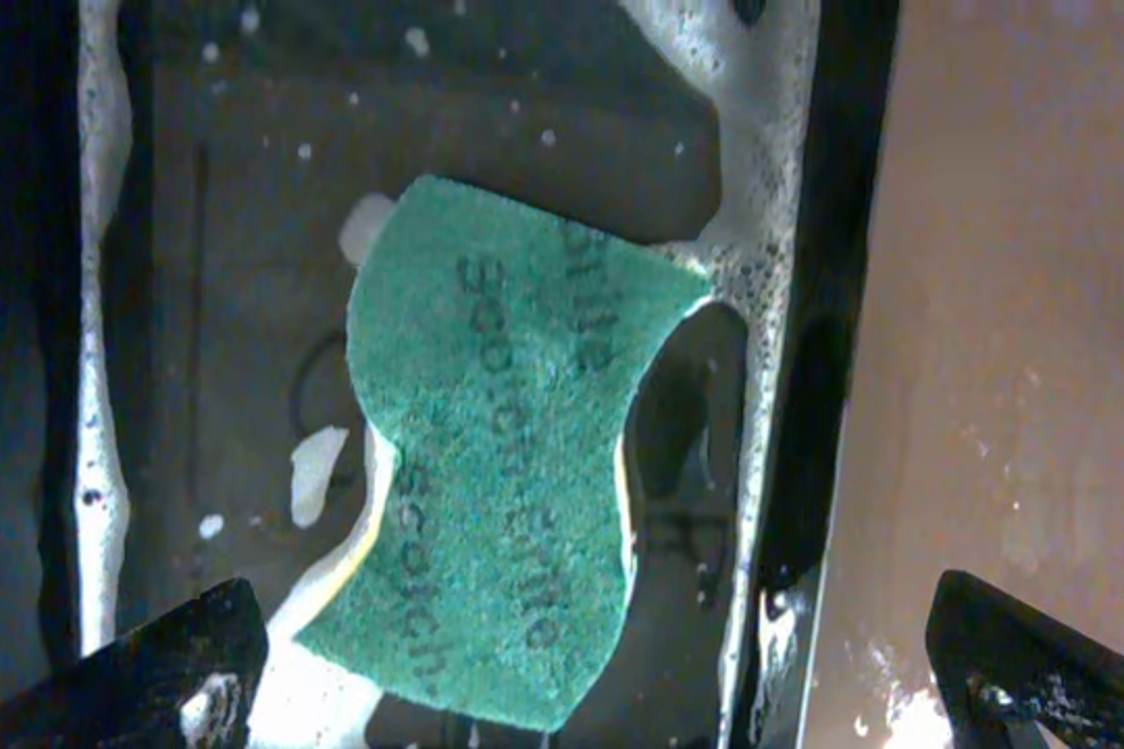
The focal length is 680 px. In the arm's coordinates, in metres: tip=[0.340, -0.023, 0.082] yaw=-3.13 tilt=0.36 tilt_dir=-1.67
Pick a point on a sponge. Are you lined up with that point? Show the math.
Sponge: pixel (506, 479)
Going straight down, the gripper lands at: (586, 499)
Gap right in the picture ≈ -0.018 m
Gap up in the picture ≈ 0.005 m
Picture right, in the arm's axes = (cos(yaw), sin(yaw)) = (cos(-3.13), sin(-3.13)) = (-1.000, -0.012)
Picture up, in the arm's axes = (-sin(yaw), cos(yaw)) = (0.012, -1.000)
Move = gap right · picture right + gap up · picture up = -0.018 · (-1.000, -0.012) + 0.005 · (0.012, -1.000) = (0.018, -0.005) m
New position = tip + move = (0.340, -0.023) + (0.018, -0.005) = (0.358, -0.028) m
Length of the move = √(0.018² + (-0.005)²) = 0.019 m
Lined up (within 0.02 m)? 0.019 < 0.02, so yes
